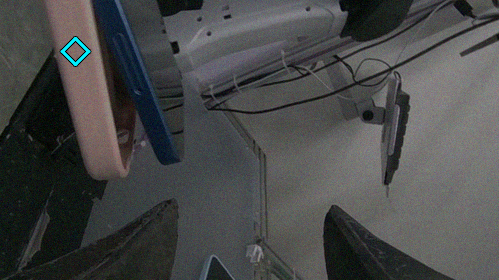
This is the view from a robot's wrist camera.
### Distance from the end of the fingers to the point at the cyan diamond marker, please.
78 millimeters

